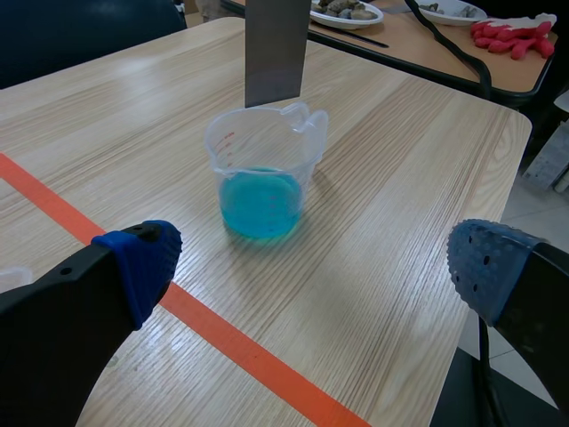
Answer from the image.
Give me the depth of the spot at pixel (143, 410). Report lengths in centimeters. 21.4 centimeters
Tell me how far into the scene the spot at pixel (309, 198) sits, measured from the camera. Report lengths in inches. 13.9 inches
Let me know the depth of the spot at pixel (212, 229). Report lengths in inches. 12.5 inches
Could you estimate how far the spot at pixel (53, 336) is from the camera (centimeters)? 6.8 centimeters
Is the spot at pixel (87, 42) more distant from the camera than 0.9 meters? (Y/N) N
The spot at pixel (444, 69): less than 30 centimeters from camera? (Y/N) N
